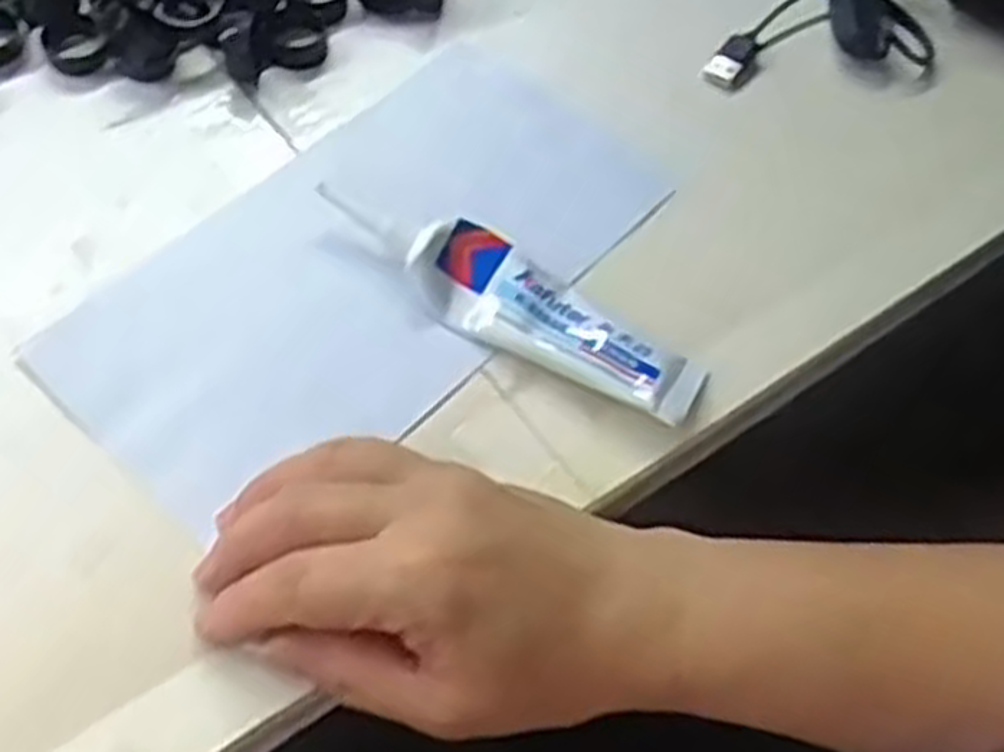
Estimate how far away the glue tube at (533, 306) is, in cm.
41.0
